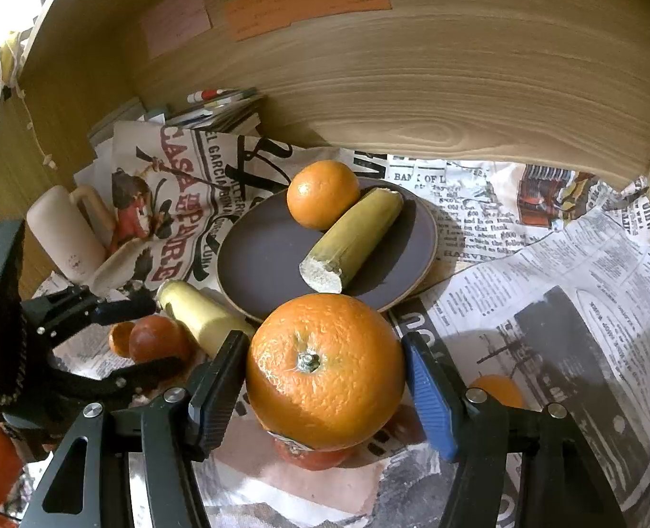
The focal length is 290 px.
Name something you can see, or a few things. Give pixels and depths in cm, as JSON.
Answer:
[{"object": "cut yellow stalk", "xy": [355, 240], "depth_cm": 21.7}, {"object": "dark plate", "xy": [265, 259], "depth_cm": 26.7}]

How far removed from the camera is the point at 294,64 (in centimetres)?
29.9

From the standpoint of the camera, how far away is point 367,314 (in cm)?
10.6

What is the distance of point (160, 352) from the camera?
18.4cm

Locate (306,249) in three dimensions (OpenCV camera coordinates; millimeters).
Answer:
(-17, -13, 268)

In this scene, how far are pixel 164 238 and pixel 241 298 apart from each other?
0.695 feet

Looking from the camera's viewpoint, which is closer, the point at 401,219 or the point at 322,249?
the point at 322,249

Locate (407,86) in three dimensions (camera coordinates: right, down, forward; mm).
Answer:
(90, -194, 272)

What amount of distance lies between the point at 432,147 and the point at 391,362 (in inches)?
11.57

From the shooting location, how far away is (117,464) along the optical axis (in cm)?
5.1

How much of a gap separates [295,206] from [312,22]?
0.727 feet

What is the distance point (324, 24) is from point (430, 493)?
1.353ft

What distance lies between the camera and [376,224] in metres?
0.23

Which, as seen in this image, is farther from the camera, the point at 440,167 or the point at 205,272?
the point at 440,167

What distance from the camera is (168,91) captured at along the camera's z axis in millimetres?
387

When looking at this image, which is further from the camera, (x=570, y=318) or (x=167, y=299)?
(x=167, y=299)

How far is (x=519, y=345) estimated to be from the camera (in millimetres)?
165

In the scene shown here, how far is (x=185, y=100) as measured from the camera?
1.290 ft
